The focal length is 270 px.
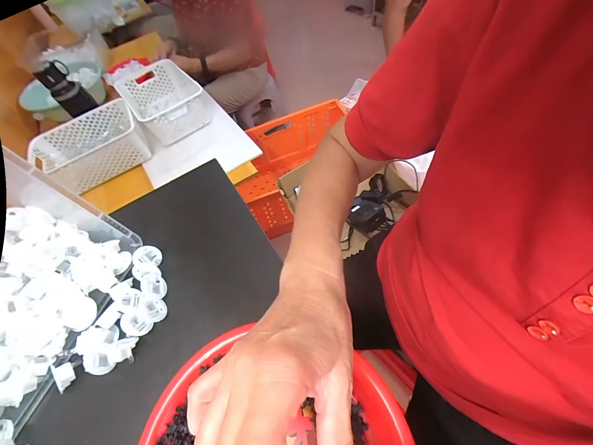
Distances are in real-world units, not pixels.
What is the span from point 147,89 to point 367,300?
1.03 m

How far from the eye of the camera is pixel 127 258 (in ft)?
1.18

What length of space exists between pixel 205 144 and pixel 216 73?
567 mm

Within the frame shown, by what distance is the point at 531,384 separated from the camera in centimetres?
23.7

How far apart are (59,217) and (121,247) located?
9.1 cm

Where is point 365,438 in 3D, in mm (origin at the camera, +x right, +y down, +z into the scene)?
(59, 187, 234)

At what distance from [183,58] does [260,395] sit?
1.31 m

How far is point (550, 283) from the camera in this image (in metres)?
0.20

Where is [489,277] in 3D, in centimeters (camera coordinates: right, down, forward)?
(17.3, 4.9, 24.3)

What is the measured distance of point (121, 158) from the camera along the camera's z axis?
806mm

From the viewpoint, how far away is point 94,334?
30.7 cm

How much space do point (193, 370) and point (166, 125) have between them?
75.5 cm

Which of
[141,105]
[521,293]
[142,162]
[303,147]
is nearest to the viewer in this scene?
[521,293]

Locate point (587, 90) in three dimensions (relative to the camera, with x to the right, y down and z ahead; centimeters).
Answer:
(16.4, -7.4, 15.2)

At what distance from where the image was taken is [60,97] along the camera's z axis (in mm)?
855

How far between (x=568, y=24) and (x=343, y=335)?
0.707ft

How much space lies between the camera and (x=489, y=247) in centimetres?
23.3

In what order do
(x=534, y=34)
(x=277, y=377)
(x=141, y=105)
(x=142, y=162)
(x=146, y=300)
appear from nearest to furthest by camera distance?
(x=277, y=377) < (x=534, y=34) < (x=146, y=300) < (x=142, y=162) < (x=141, y=105)

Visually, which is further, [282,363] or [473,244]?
[473,244]

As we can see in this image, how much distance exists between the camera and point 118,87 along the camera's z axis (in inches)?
35.37

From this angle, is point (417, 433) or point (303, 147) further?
point (303, 147)

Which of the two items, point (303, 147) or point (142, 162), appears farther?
point (303, 147)

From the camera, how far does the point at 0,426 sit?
0.28 meters
